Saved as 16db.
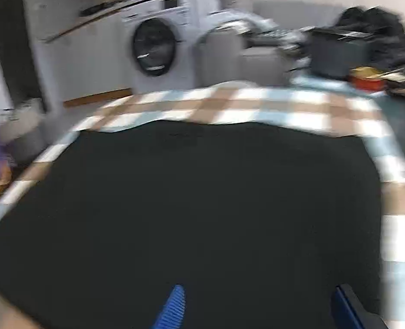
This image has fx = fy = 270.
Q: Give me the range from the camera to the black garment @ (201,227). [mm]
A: About 242 millimetres.
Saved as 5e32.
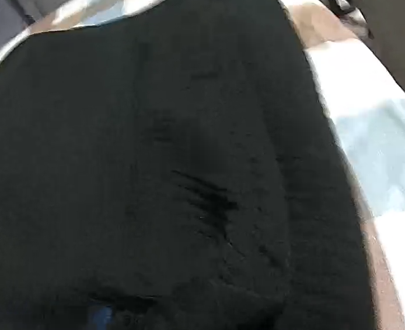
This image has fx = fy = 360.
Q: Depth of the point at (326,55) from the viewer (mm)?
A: I'd estimate 231 millimetres.
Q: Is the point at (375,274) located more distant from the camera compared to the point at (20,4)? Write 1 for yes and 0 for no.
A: 0
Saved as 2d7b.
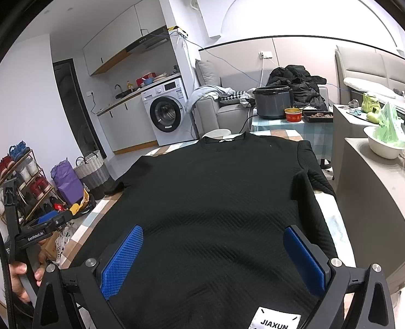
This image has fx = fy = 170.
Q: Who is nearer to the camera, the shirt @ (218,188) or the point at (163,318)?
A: It's the point at (163,318).
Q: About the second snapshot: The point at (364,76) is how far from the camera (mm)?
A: It's 207 millimetres away.
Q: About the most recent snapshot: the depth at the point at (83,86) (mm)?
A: I'd estimate 2573 millimetres.
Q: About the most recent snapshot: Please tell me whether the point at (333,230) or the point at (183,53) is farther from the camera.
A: the point at (183,53)
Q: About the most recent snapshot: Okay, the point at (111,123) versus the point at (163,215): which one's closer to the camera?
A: Going with the point at (163,215).
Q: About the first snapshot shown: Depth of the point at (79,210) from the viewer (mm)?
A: That's 306 millimetres.
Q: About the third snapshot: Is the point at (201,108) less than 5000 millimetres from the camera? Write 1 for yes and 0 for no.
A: 1
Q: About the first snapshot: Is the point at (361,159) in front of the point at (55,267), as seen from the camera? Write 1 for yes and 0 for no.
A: 0
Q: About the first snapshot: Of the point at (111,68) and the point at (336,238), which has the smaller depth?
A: The closer one is the point at (336,238).
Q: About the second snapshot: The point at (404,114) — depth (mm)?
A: 181 millimetres or so.
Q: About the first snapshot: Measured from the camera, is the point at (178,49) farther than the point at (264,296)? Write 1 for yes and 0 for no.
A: 1
